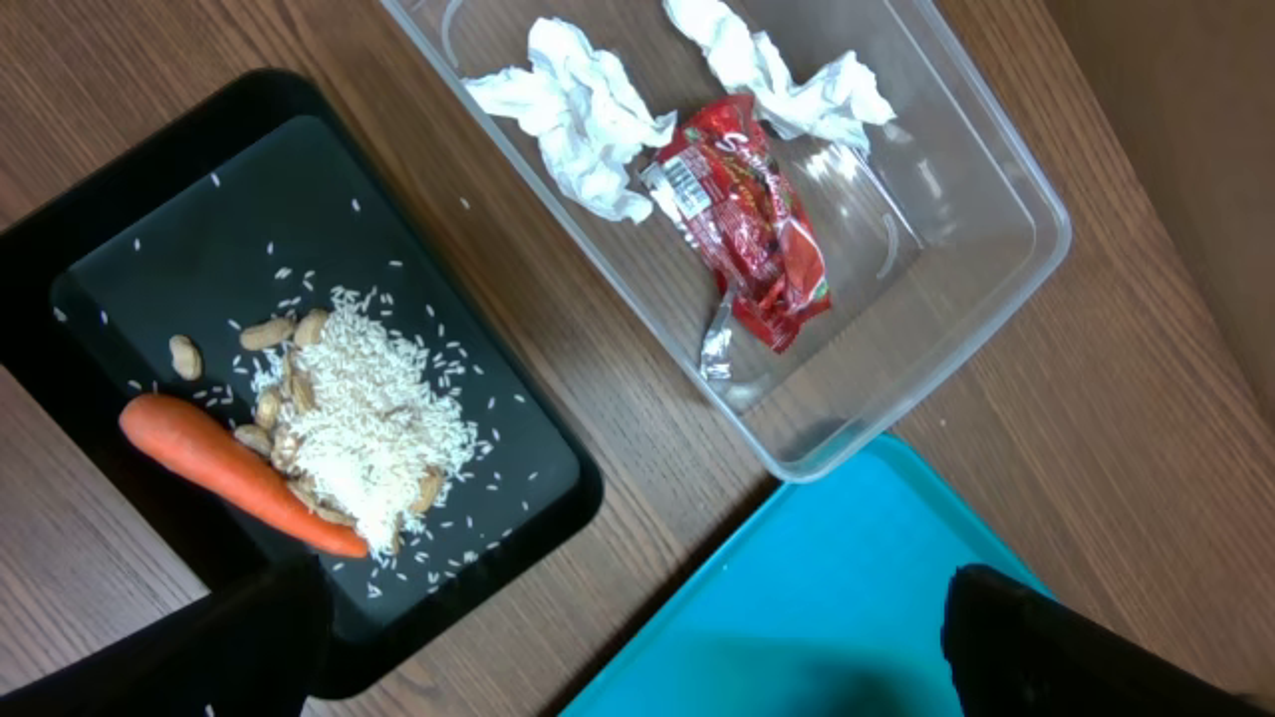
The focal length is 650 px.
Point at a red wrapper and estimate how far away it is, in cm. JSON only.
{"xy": [720, 186], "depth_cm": 34.7}
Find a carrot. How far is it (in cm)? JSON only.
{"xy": [174, 431], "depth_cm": 30.9}
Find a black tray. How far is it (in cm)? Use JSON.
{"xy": [246, 196], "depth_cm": 33.0}
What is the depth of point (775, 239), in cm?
34.4
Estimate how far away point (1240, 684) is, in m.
0.46
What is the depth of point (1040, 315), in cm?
41.3
